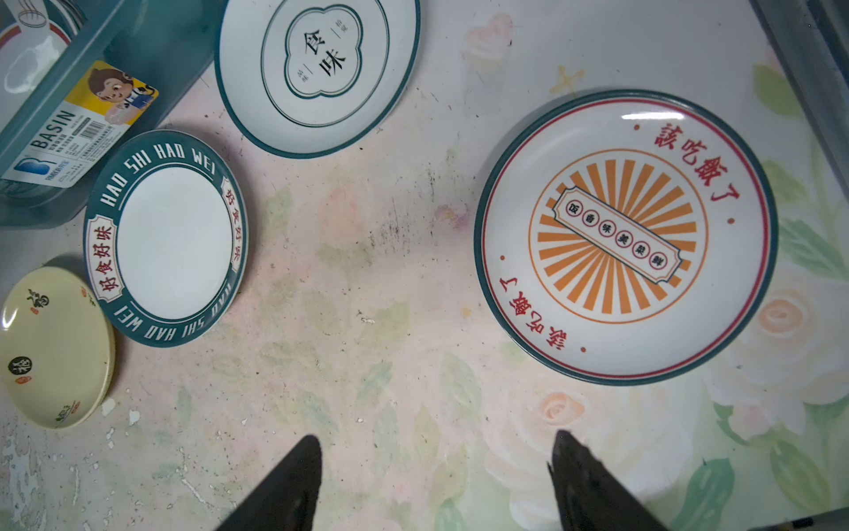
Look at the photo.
Along the gripper frame's vertical axis, how far is the front-middle plate @ (314, 61) from where the gripper points (cm)? No need to be exact.
up: 13
how far ahead along the gripper direction is the front-middle plate @ (314, 61)
(in cm) No need to be exact. Number only.
25
Quick one: lateral offset from the jaws to the front-middle plate @ (314, 61) (cm)? No need to be exact.
left: 10
